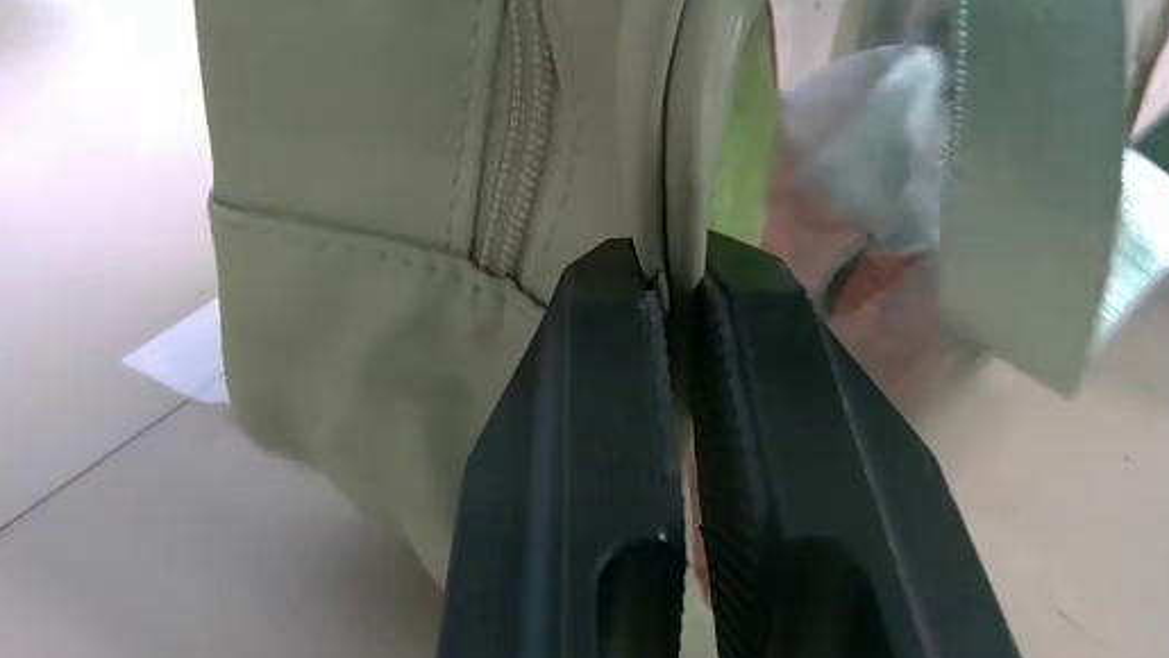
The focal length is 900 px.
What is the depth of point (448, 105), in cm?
12.3
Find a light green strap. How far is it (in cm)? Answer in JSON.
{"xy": [1047, 37], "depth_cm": 8.8}
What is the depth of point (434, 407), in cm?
13.9
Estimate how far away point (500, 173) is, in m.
0.12
